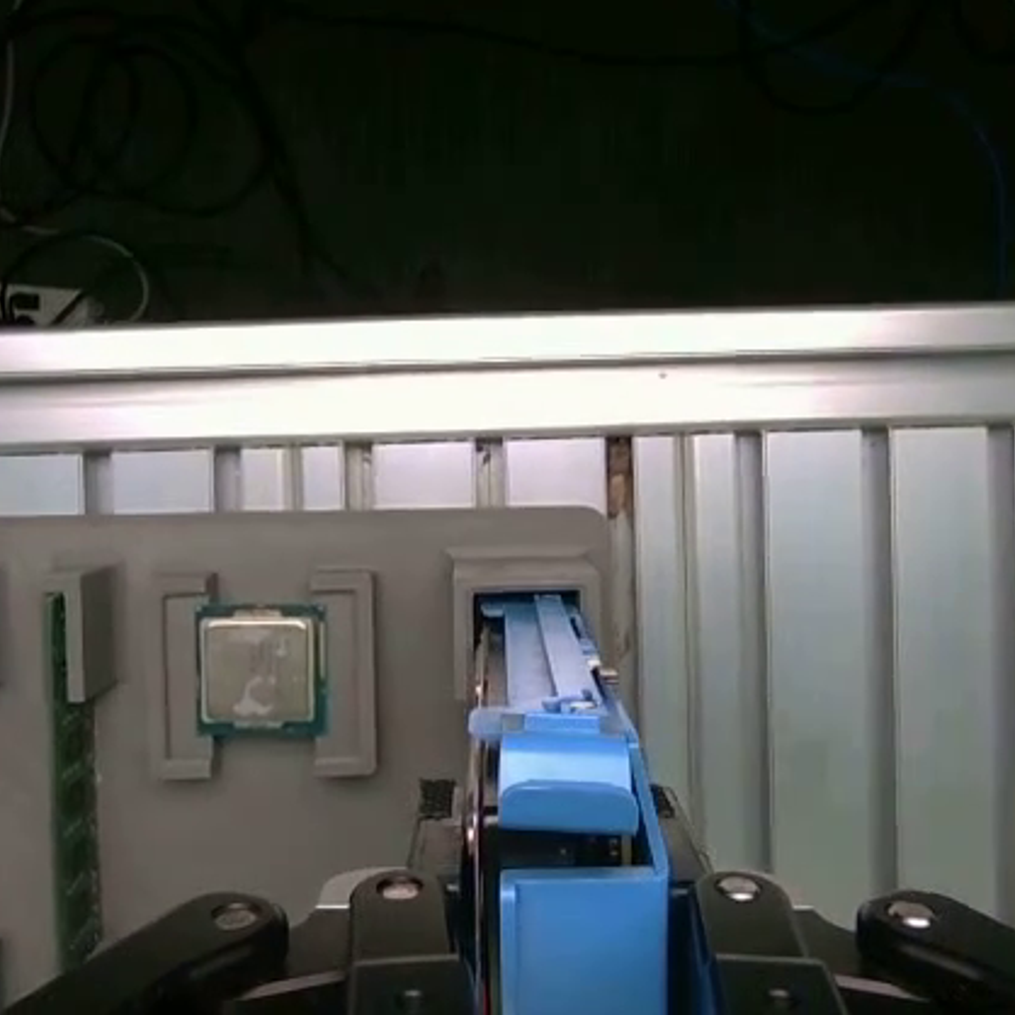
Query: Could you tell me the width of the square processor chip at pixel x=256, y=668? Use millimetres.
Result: Approximately 36 millimetres.
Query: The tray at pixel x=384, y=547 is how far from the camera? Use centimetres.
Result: Roughly 28.6 centimetres.
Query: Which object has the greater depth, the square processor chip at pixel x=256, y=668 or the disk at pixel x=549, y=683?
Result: Looks like the square processor chip.
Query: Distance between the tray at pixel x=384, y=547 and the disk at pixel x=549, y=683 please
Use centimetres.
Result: The distance is about 12.2 centimetres.
